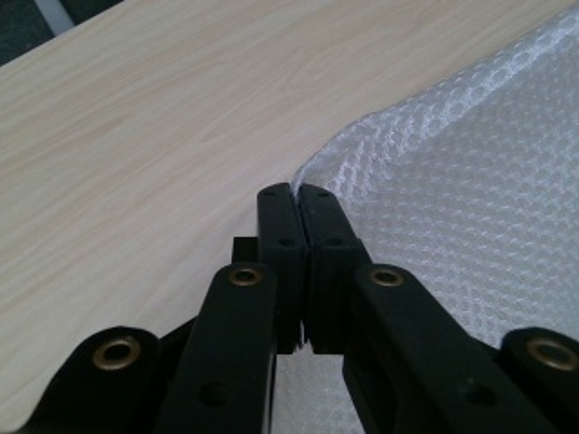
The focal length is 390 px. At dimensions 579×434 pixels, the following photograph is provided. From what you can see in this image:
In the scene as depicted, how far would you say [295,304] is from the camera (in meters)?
0.08

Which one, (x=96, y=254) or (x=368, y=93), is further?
(x=368, y=93)

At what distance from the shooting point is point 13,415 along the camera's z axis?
0.21 m

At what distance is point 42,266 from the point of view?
0.24 meters

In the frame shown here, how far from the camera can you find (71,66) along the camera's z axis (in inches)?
12.28

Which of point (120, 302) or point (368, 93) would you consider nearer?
point (120, 302)

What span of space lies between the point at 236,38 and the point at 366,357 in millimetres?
308

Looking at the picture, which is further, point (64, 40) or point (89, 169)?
point (64, 40)

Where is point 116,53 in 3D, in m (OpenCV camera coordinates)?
(-0.144, -0.136, 0.317)

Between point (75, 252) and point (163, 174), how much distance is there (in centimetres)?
7.8

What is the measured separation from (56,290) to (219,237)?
10.8 cm

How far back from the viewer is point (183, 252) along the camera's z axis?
9.80 inches

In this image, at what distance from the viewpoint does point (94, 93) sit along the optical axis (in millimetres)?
300

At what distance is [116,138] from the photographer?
28.4 centimetres

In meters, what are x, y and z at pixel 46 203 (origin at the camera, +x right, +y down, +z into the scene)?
(-0.170, -0.009, 0.263)

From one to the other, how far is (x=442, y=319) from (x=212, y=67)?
11.51 inches

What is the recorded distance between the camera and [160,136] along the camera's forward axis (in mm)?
284
